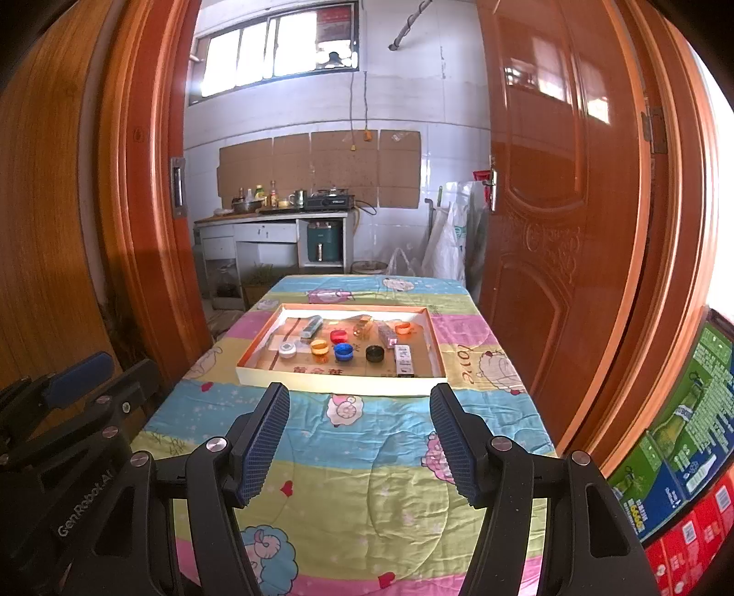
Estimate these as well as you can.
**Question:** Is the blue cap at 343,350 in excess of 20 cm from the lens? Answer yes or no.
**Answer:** Yes

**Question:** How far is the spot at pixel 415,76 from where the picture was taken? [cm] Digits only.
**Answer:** 168.9

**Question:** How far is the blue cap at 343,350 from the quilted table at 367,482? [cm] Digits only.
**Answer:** 23.2

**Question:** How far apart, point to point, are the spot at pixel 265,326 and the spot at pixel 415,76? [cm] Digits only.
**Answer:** 238.6

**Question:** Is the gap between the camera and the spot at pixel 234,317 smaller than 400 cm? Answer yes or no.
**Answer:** Yes

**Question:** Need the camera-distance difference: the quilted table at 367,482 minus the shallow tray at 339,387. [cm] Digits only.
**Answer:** -12.0

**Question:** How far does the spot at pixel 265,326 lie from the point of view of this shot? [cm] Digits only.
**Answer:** 49.4

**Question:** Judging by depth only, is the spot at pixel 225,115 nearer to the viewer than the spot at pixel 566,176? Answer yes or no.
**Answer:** No

